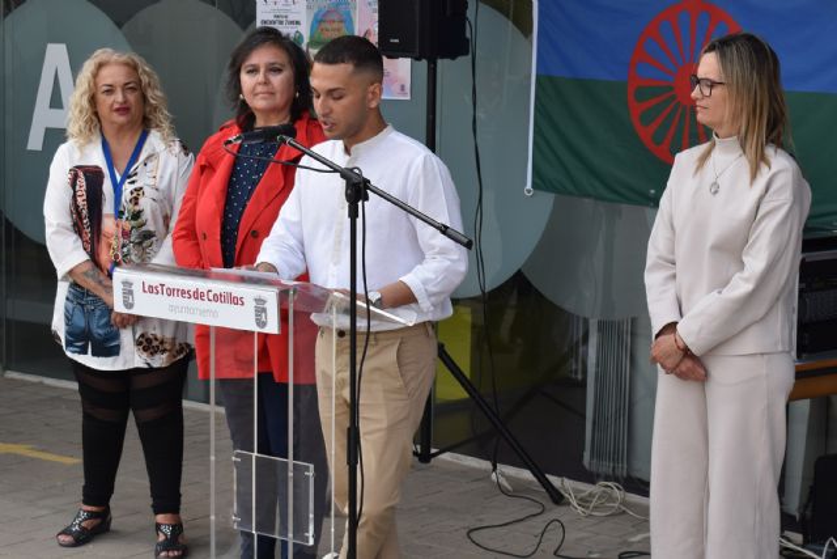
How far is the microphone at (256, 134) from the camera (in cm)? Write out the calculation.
Edges: (224, 142), (296, 132)
Actual size across the line of sight ≈ 23.0 cm
Apparent size = √((296 − 224)² + (142 − 132)²) = 73 px
Focal length ≈ 2110 px
Depth = focal length × actual size / apparent size = 2110 × 23.0 / 73 = 664.8 cm
